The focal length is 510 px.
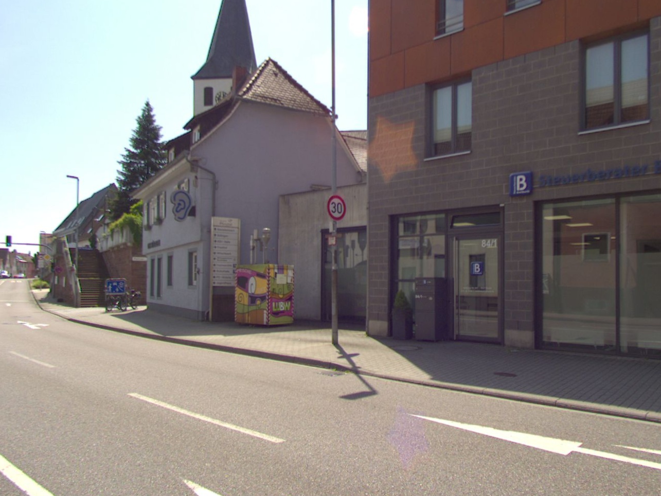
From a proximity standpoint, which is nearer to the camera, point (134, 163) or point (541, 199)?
point (541, 199)

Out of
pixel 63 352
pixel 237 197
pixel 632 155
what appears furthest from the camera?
pixel 237 197

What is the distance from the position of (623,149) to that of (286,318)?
33.5 ft

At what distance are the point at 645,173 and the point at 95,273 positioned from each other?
39402mm

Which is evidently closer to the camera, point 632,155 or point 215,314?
point 632,155

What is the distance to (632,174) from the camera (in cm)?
923

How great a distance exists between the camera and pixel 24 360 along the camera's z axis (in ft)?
30.7

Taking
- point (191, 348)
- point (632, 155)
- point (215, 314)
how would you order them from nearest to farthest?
point (632, 155) → point (191, 348) → point (215, 314)

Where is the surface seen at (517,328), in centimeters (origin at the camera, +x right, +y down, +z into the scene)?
(385, 160, 1046)

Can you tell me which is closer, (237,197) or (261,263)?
(261,263)

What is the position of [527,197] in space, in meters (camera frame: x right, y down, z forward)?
(4.05, -1.01, 10.52)

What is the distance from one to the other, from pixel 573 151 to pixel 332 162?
11686 millimetres

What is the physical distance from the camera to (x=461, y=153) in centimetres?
1153

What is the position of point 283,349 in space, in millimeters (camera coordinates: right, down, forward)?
(-990, 2050, 10640)

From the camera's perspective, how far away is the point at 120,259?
36423mm

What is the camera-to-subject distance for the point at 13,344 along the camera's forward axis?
12193 millimetres

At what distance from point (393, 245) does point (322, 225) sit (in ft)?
16.9

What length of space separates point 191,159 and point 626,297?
14.0 m

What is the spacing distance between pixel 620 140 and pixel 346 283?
1113 centimetres

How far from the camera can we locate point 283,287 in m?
15.9

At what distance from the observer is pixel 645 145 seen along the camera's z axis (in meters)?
9.11

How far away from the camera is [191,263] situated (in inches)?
762

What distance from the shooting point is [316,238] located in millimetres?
17762
